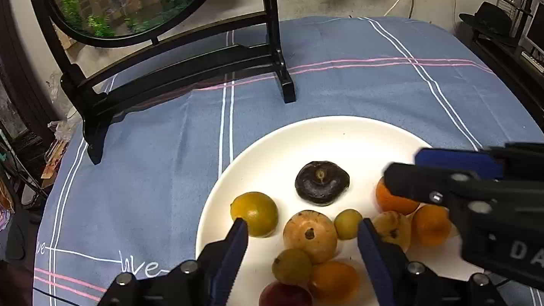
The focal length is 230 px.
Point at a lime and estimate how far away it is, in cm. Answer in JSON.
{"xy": [254, 214], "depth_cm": 18.1}
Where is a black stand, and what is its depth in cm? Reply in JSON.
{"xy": [180, 73], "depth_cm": 30.5}
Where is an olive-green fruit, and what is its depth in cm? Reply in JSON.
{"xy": [292, 266], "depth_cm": 15.0}
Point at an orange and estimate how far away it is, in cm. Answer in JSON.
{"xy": [334, 281], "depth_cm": 15.0}
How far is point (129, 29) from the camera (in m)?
0.22
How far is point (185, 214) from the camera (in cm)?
22.0
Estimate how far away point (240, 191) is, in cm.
21.2
